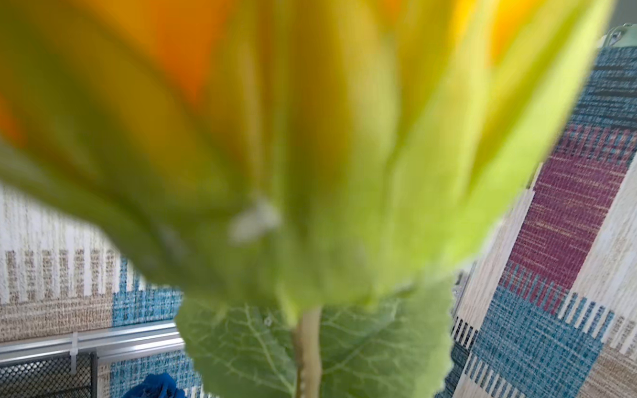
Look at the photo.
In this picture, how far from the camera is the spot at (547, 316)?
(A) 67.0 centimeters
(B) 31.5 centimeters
A
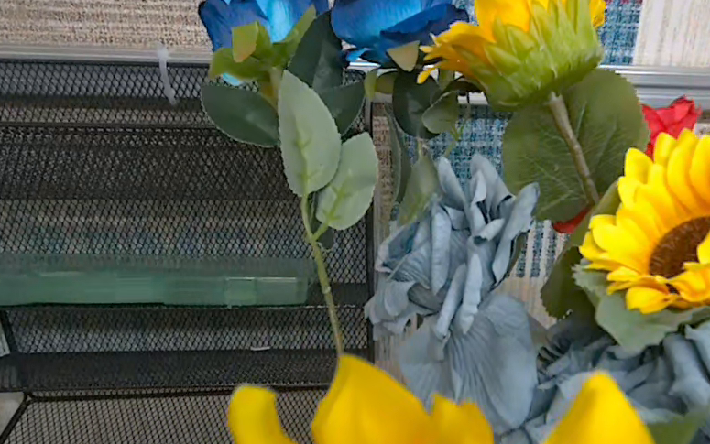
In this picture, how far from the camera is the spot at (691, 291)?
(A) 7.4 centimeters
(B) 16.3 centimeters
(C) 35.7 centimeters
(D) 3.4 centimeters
B
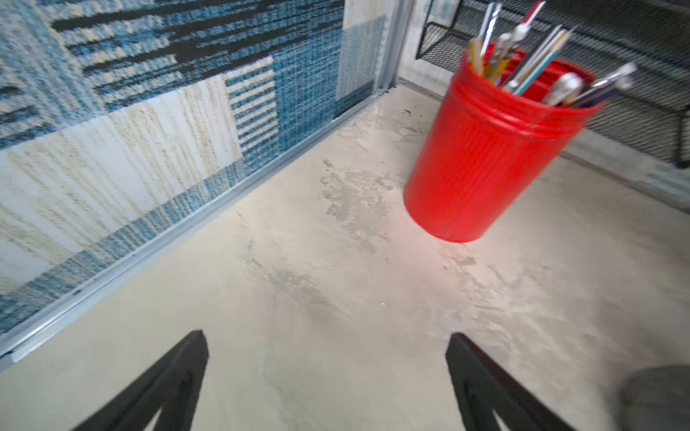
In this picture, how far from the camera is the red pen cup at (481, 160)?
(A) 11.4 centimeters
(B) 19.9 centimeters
B
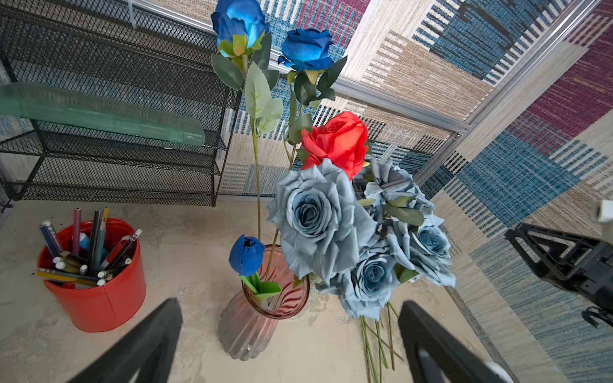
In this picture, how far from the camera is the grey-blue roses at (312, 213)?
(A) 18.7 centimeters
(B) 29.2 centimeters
A
